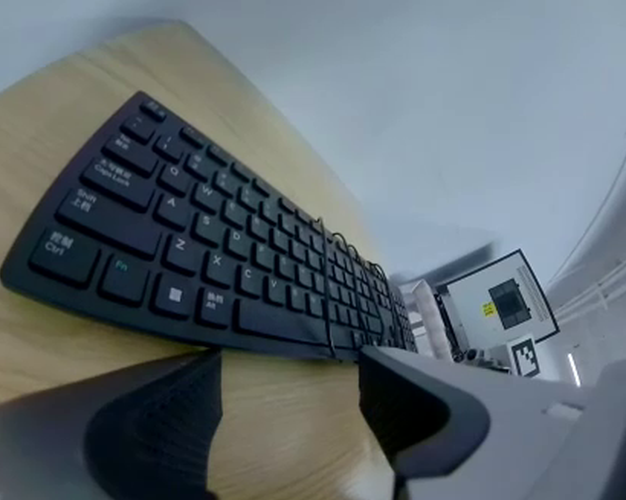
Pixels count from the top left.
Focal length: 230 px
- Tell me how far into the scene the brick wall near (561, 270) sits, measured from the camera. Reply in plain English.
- I don't see the brick wall anywhere in the frame.
